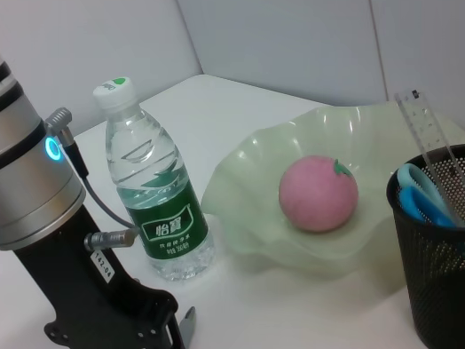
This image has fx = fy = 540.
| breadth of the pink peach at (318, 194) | 0.06 m |
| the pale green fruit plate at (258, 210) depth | 0.49 m |
